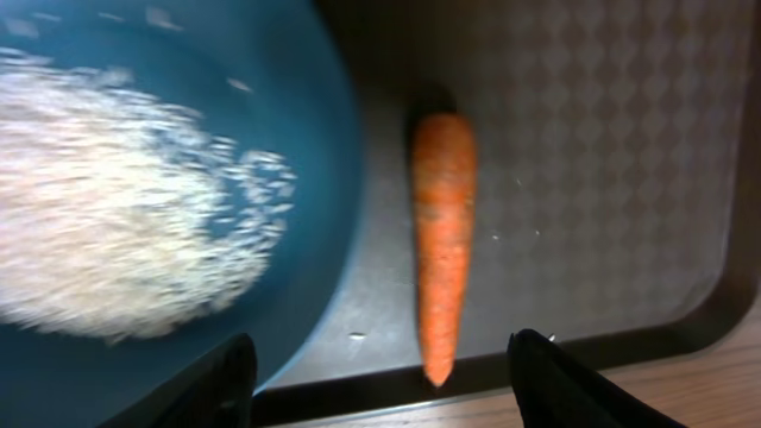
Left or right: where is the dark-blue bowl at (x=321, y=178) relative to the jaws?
Left
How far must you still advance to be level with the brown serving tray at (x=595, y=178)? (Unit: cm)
Approximately 11.6 cm
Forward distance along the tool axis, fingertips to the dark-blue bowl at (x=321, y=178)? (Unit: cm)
Approximately 8.0 cm
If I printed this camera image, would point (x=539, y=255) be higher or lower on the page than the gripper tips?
Higher
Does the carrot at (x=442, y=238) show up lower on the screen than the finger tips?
No
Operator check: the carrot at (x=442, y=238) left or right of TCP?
Right
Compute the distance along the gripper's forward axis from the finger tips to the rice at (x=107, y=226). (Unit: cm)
Approximately 7.6 cm
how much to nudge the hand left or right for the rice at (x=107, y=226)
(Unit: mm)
Left: 120 mm
